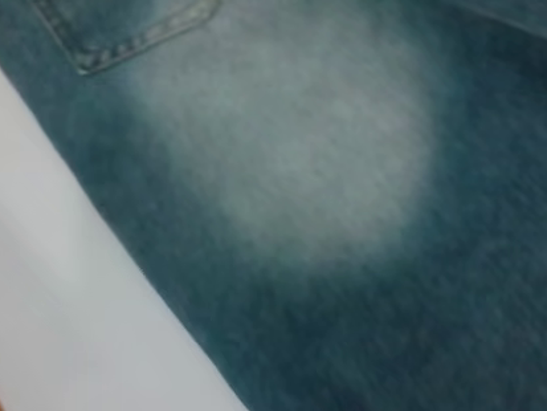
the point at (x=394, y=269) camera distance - 9.4 inches
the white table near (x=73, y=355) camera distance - 11.8 inches
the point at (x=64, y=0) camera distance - 14.1 inches
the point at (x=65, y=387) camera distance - 11.7 inches
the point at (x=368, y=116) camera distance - 10.3 inches
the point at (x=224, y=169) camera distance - 11.3 inches
